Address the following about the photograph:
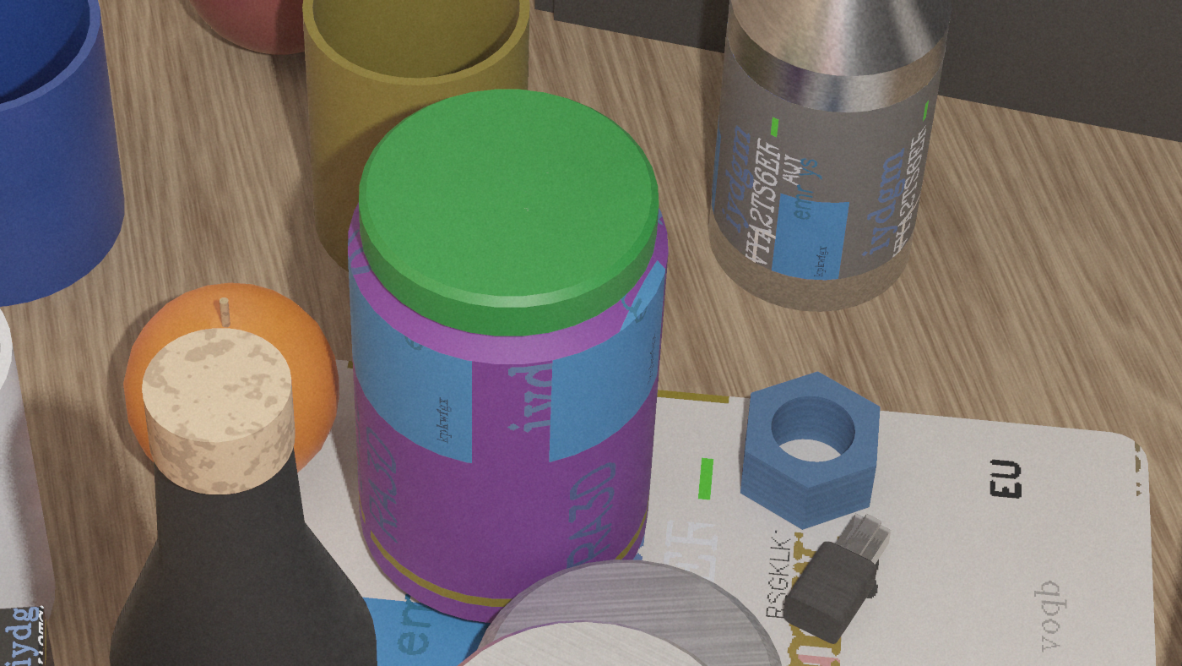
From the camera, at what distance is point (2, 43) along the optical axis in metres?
0.93

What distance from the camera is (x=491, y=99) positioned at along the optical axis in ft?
2.54

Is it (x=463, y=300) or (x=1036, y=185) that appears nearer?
(x=463, y=300)

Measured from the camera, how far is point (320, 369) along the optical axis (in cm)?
83.7

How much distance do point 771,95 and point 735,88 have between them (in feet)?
0.06

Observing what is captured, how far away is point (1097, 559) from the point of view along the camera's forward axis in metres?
0.86

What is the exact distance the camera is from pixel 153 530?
85.3cm

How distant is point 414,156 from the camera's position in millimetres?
760

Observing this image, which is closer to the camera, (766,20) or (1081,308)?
(766,20)

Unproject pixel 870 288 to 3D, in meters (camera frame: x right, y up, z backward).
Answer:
(0.087, 0.014, -0.915)

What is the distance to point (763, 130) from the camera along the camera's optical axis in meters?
0.87

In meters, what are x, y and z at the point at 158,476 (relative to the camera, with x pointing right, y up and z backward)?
(-0.089, -0.029, -0.602)

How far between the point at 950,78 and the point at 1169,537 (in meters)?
0.19

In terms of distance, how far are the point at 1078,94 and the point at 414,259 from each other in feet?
1.03

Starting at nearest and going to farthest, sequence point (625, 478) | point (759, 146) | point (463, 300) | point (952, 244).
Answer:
point (463, 300), point (625, 478), point (759, 146), point (952, 244)

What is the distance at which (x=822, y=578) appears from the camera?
833mm

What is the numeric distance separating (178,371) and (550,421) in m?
0.18
